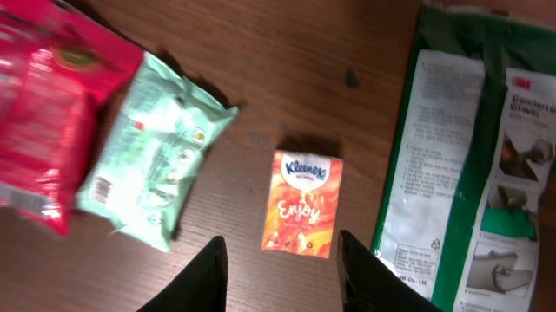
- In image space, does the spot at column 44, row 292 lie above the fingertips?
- No
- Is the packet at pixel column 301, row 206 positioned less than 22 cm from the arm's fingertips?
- Yes
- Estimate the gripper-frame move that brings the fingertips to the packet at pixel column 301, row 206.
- 1.8 cm right; 4.7 cm down; 9.7 cm forward
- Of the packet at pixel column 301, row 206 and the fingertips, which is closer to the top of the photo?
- The packet at pixel column 301, row 206
